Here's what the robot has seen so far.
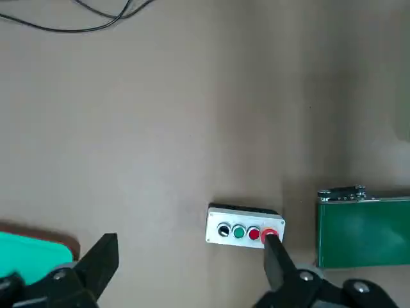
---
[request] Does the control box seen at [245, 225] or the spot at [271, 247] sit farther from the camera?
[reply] control box seen at [245, 225]
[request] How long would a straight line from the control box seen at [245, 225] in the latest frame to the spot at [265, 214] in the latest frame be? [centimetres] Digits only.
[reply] 6
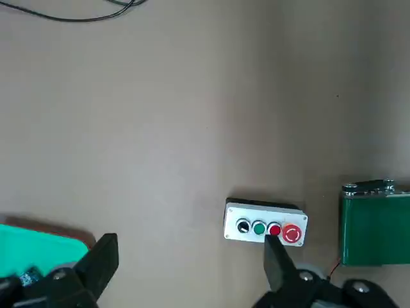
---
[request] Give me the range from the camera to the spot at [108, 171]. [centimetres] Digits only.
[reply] 58
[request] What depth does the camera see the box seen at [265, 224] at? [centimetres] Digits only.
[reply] 52
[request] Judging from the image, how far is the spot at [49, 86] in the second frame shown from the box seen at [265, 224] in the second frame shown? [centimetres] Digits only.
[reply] 57
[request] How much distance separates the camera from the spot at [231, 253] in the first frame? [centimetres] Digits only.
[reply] 62
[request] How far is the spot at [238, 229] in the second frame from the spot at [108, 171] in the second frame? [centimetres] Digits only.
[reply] 32
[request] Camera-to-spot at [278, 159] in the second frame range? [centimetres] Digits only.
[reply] 57
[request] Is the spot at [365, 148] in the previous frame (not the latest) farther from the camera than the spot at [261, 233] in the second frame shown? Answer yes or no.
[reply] yes
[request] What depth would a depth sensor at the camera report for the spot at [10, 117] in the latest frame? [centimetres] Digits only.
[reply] 57
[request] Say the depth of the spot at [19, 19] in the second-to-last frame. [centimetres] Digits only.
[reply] 55
